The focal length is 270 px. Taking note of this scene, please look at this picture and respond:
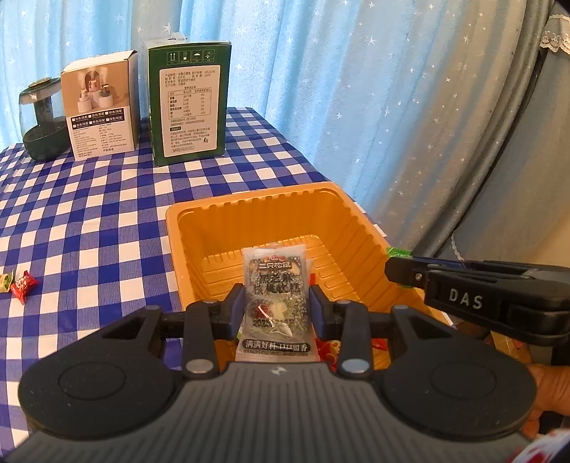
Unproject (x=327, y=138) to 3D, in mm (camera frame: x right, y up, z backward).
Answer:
(164, 288, -834)

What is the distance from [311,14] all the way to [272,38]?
0.147 m

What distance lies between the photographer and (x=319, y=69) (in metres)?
0.667

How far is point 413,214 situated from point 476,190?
336 mm

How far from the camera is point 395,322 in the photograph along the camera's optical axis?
0.083 meters

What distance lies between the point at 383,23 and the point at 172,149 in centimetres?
67.1

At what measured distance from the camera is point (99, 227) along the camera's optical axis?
0.305 meters

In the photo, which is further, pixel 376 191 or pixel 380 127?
pixel 376 191

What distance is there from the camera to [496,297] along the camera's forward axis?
0.256 feet

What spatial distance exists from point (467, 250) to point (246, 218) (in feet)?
3.634

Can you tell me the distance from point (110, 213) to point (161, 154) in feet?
0.459

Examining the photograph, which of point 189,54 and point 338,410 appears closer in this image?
point 338,410

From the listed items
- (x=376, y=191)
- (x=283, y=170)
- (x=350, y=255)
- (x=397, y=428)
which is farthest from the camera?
(x=376, y=191)

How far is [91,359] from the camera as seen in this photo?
0.052 m

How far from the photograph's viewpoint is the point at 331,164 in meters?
0.899

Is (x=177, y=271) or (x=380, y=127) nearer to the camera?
(x=177, y=271)

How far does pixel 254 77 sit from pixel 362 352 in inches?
28.74

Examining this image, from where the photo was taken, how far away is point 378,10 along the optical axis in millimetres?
526

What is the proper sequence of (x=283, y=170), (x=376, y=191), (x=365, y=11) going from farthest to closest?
1. (x=376, y=191)
2. (x=365, y=11)
3. (x=283, y=170)

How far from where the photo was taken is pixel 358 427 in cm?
4.0

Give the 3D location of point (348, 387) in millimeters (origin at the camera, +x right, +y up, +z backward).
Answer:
(16, -38, -52)

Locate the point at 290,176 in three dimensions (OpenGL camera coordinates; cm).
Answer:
(2.1, 8.3, -44.8)

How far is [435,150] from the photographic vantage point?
36.65 inches
